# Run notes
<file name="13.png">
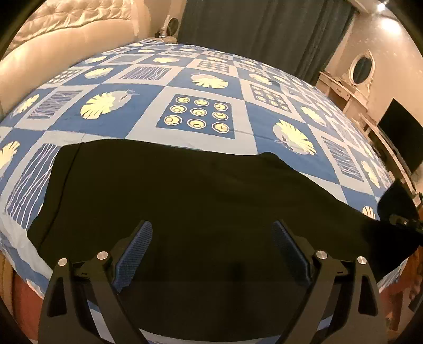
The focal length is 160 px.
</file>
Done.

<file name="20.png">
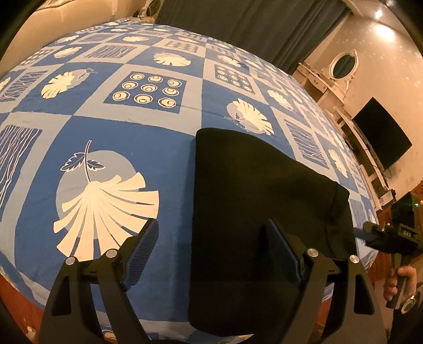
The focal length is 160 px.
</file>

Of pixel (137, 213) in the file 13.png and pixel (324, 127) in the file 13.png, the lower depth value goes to pixel (137, 213) in the file 13.png.
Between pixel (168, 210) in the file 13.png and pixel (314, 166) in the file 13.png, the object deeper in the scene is pixel (314, 166) in the file 13.png.
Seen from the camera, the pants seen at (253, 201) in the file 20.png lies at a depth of 0.147 m.
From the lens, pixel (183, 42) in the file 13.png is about 2.024 m away.
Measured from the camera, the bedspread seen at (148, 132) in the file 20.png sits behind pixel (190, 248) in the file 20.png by 0.062 m.
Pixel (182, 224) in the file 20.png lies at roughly 0.164 m from the camera.
